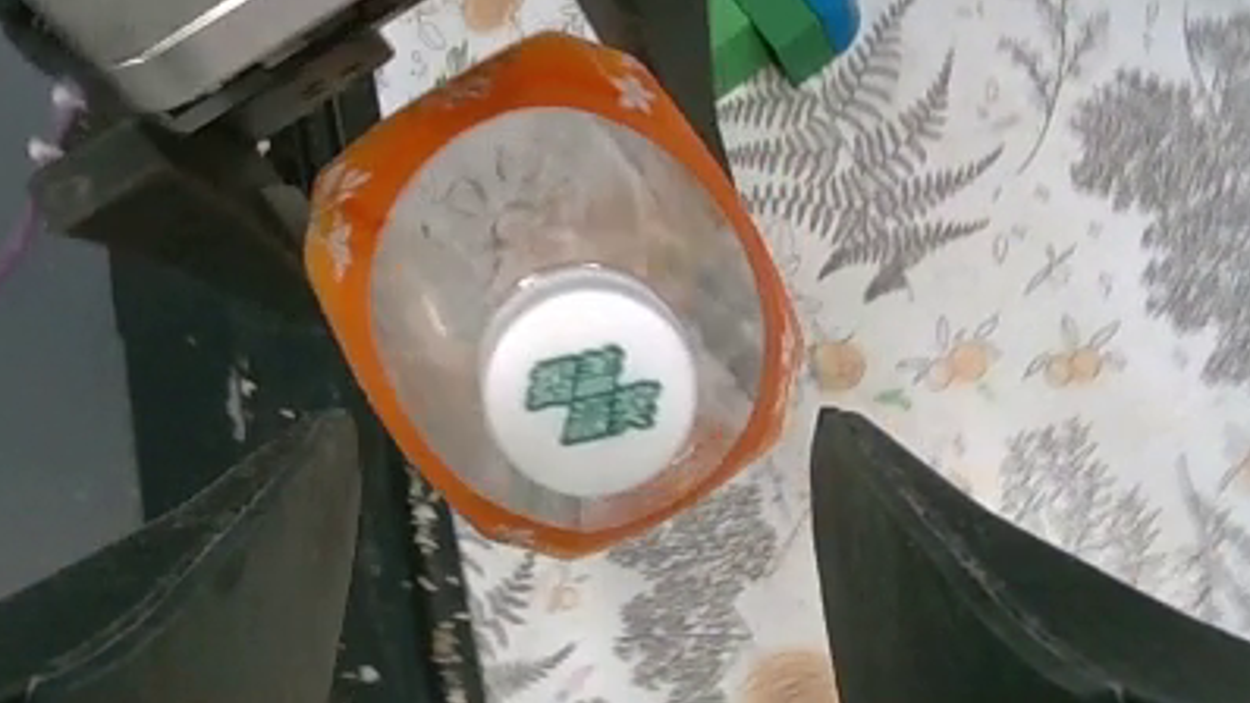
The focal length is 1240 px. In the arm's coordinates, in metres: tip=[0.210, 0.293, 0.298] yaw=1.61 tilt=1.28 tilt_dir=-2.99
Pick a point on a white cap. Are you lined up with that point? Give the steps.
White cap: at (585, 375)
Spot straight below the gripper: (644, 473)
Error right in the picture ≈ -0.006 m
Error up in the picture ≈ 0.012 m
Picture right, in the arm's axes = (cos(yaw), sin(yaw)) = (cos(1.61), sin(1.61)) = (-0.039, 0.999)
Picture up, in the arm's axes = (-sin(yaw), cos(yaw)) = (-0.999, -0.039)
Move = error right · picture right + error up · picture up = -0.006 · (-0.039, 0.999) + 0.012 · (-0.999, -0.039) = (-0.012, -0.006) m
Goal = tip + move = (0.210, 0.293) + (-0.012, -0.006) = (0.198, 0.287) m
Distance to move = √((-0.012)² + (-0.006)²) = 0.013 m
Lined up (within 0.02 m)? 0.013 < 0.02, so yes
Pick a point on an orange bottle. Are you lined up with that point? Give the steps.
Orange bottle: at (551, 293)
Spot straight below the gripper: (644, 473)
Error right in the picture ≈ -0.008 m
Error up in the picture ≈ 0.022 m
Picture right, in the arm's axes = (cos(yaw), sin(yaw)) = (cos(1.61), sin(1.61)) = (-0.039, 0.999)
Picture up, in the arm's axes = (-sin(yaw), cos(yaw)) = (-0.999, -0.039)
Move = error right · picture right + error up · picture up = -0.008 · (-0.039, 0.999) + 0.022 · (-0.999, -0.039) = (-0.022, -0.009) m
Goal = tip + move = (0.210, 0.293) + (-0.022, -0.009) = (0.188, 0.284) m
Distance to move = √((-0.022)² + (-0.009)²) = 0.024 m
Lined up (within 0.02 m)? 0.024 ≥ 0.02, so no
